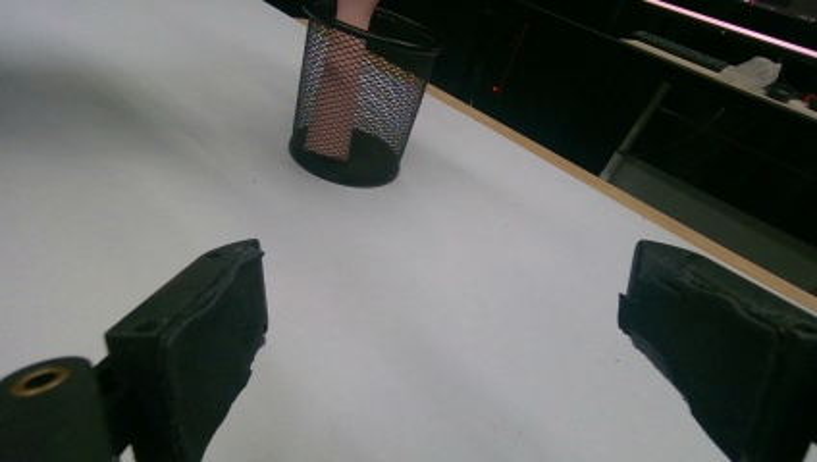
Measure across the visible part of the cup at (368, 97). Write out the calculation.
True span ≈ 8.0 cm
Edge pixels: (299, 85), (418, 107)
Span in pixels = √((418 - 299)² + (107 - 85)²) = 121 px
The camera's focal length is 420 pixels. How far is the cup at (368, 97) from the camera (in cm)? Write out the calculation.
Distance from the camera = focal length × true span / span in pixels = 420 × 8.0 / 121 = 27.8 cm
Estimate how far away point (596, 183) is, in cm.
48.4
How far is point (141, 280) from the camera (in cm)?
17.9
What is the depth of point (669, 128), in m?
1.504
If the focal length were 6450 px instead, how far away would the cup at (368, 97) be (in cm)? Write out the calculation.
Distance from the camera = focal length × true span / span in pixels = 6450 × 8.0 / 121 = 426.4 cm
